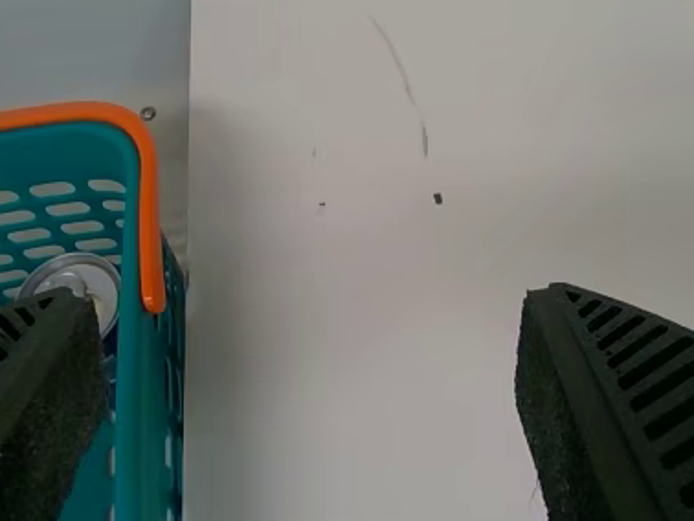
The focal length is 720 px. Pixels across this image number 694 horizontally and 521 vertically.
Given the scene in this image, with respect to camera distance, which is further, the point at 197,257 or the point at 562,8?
the point at 562,8

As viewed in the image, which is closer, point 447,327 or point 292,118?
point 447,327

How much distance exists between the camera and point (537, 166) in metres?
0.357

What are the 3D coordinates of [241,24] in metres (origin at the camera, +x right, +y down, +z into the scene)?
(-0.062, -0.139, 0.421)

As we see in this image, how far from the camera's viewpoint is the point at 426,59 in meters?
0.393

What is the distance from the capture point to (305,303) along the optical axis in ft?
1.120

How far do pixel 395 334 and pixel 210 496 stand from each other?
10.7cm

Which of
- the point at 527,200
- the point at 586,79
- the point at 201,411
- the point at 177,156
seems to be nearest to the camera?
the point at 201,411

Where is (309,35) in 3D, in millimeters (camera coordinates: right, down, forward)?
(-22, -130, 411)

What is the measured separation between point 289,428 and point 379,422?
4.0 centimetres

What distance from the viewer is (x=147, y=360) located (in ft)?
0.903

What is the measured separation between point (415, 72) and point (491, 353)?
163mm

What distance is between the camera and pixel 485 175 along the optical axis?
0.358 metres

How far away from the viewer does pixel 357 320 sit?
33.4 cm

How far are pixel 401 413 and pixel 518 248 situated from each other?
0.096 m

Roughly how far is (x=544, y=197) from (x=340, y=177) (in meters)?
0.102

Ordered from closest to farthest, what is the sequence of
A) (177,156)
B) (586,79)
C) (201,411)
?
(201,411) → (586,79) → (177,156)

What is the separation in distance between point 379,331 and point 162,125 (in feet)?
1.081

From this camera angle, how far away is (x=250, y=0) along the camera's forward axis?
0.428m

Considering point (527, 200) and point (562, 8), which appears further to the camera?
point (562, 8)

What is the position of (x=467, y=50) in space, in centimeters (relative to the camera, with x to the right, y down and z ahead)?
(6.7, -11.6, 39.2)

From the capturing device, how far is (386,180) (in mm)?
364

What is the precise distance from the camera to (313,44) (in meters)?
0.408
